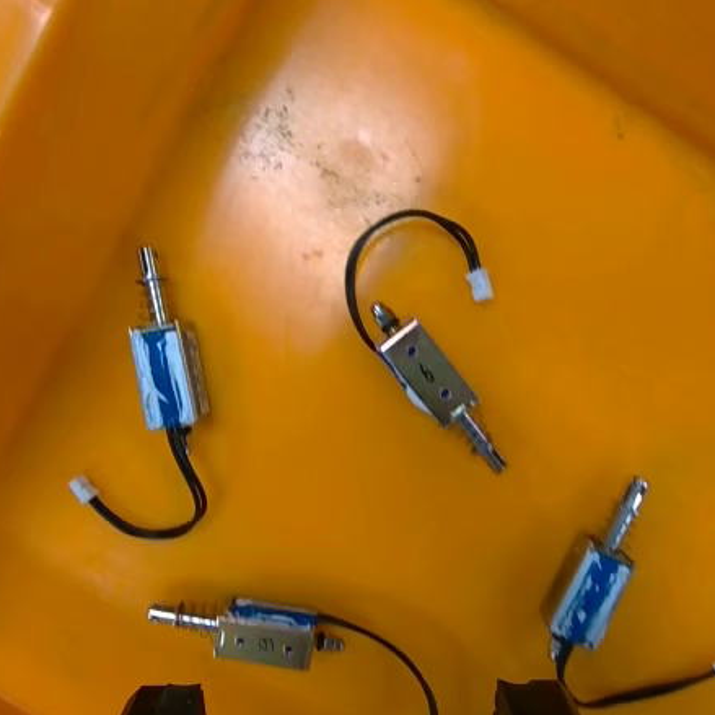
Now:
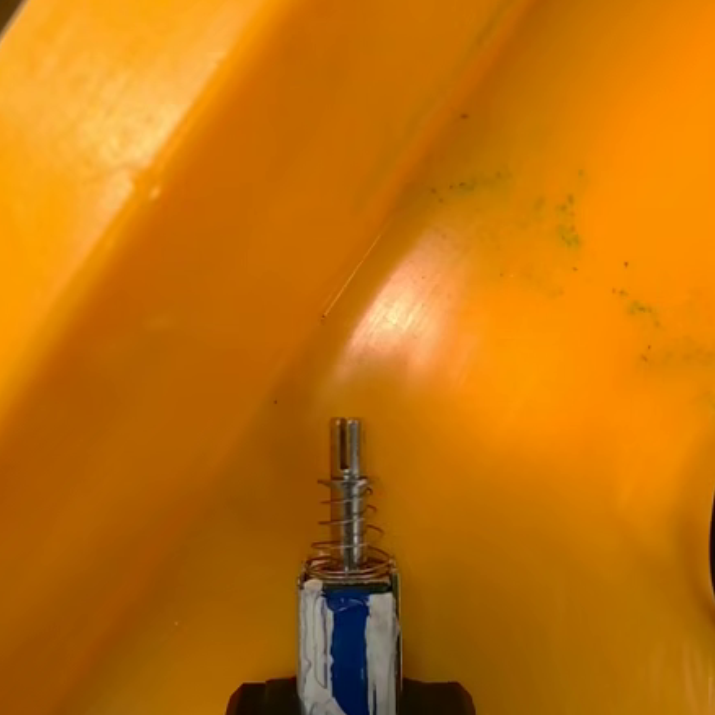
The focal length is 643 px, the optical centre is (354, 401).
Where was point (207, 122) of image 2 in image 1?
[13, 109]
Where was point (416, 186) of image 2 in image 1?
[194, 106]
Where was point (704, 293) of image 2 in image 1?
[364, 161]
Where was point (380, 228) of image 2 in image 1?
[174, 134]
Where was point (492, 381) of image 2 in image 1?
[245, 221]
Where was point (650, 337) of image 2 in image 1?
[334, 189]
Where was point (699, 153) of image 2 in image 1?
[359, 74]
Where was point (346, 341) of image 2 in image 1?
[161, 202]
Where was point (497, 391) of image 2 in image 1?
[248, 226]
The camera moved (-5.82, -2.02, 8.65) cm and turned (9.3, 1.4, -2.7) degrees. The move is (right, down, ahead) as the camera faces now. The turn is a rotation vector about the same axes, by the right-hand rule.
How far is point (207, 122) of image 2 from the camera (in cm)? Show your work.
Same point in image 1: (13, 109)
Lens distortion: small
Without the rotation = (13, 109) rotated by (-9.3, -1.4, 2.7) degrees = (25, 209)
Shift in x = 25 - 207 = -182 px
Pixels from centre = 25 - 354 = -329 px
Depth = (focal length × move right - pixels from centre × move ahead) / shift = (643 × (-5.82) - (-329) × 8.65) / (-182) = (-3742.26 - (-2845.85)) / (-182) = -896.41 / (-182) = 4.9 cm
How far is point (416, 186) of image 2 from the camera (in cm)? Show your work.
Same point in image 1: (194, 106)
Lens distortion: small
Without the rotation = (194, 106) rotated by (-9.3, -1.4, 2.7) degrees = (198, 216)
Shift in x = 198 - 416 = -218 px
Pixels from centre = 198 - 354 = -156 px
Depth = (focal length × move right - pixels from centre × move ahead) / shift = (643 × (-5.82) - (-156) × 8.65) / (-218) = (-3742.26 - (-1349.4)) / (-218) = -2392.86 / (-218) = 11.0 cm
